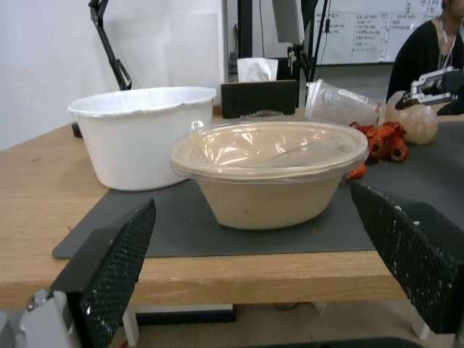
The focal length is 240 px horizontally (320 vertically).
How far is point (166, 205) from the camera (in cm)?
30.1
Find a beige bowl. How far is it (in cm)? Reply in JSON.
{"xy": [268, 193], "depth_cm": 20.6}
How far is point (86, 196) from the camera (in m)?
0.334
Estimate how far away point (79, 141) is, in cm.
56.8
